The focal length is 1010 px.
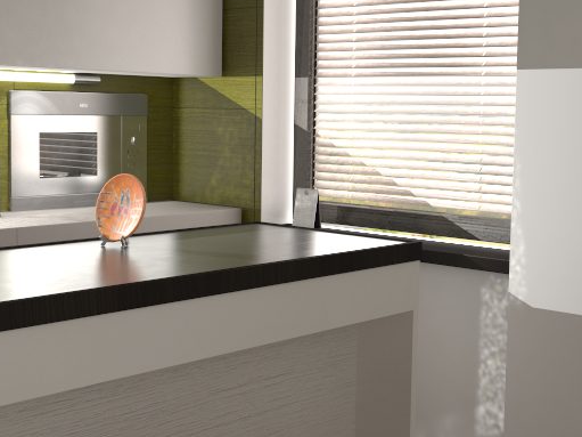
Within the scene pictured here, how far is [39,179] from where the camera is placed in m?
4.04

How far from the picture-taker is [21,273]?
2.27 m

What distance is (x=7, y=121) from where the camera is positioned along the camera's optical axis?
3.93m

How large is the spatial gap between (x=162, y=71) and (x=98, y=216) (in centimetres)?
141

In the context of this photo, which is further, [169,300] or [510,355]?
[510,355]

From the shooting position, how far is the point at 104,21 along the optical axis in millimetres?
3808

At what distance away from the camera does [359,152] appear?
4.06 meters

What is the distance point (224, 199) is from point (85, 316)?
230cm

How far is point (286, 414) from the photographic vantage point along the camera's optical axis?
2.82 metres

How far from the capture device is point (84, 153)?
4184 millimetres

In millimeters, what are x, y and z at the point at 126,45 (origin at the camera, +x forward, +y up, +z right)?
(3894, 664, -628)

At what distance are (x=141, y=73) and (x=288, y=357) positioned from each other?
1.68 metres

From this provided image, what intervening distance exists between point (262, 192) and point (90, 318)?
7.12 ft

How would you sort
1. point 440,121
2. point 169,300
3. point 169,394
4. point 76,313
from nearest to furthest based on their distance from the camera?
point 76,313, point 169,300, point 169,394, point 440,121

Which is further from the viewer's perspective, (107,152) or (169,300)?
(107,152)

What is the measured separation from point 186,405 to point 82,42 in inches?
67.4

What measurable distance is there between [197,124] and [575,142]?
1864 millimetres

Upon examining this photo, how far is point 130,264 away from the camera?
7.92ft

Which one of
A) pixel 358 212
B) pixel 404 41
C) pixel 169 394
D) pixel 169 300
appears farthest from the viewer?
pixel 404 41

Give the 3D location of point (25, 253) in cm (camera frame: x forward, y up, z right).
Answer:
(256, -9, -66)

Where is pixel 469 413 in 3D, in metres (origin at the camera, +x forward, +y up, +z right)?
(3.55, -0.69, 0.63)

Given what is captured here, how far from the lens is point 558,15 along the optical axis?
3.09m

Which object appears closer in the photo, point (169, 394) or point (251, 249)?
point (169, 394)
